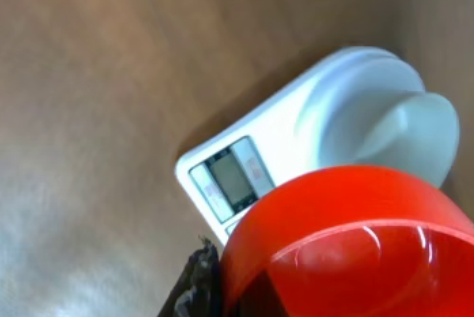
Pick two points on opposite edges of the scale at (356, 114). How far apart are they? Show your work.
Actual size ~ 21.4 cm
Edges: (177, 174), (447, 102)
Apparent size = sqrt((447 - 177)**2 + (174 - 102)**2) = 279 px
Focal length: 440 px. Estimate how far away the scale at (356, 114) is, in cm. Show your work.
Distance = focal length * actual size / apparent size = 440 * 21.4 / 279 = 33.7 cm
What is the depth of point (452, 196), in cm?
57.5
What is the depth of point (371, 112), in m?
0.325
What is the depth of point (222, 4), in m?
0.311
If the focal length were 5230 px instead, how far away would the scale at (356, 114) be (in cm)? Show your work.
Distance = focal length * actual size / apparent size = 5230 * 21.4 / 279 = 401.2 cm
